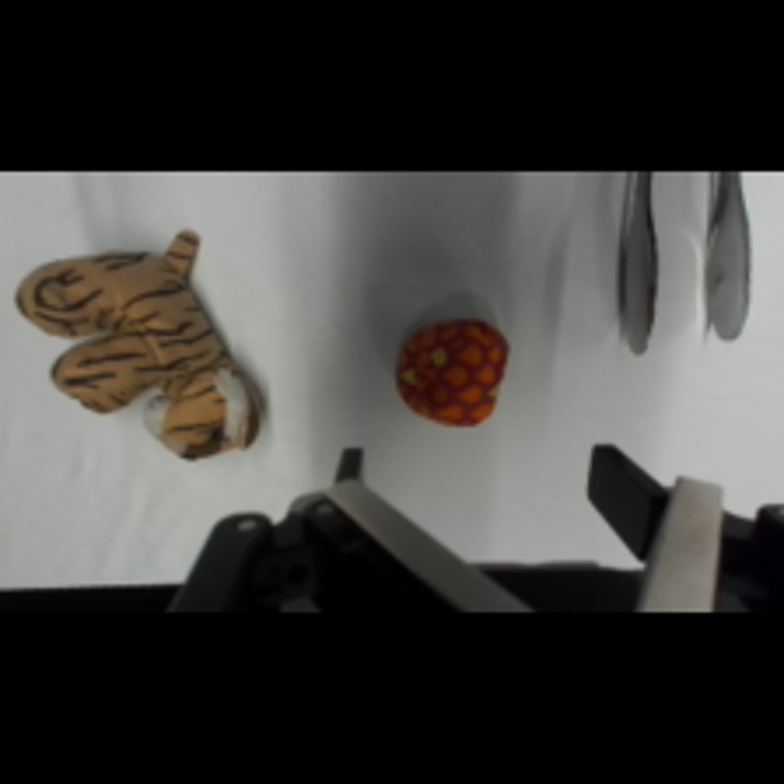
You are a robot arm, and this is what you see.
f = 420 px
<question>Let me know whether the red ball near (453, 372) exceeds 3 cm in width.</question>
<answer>Yes</answer>
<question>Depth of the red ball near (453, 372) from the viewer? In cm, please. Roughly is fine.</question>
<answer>Around 24 cm</answer>
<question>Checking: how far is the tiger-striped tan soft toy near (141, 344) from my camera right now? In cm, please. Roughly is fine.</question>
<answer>Around 22 cm</answer>
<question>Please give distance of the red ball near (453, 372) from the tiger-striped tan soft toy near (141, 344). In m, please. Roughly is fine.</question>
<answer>Around 0.17 m</answer>
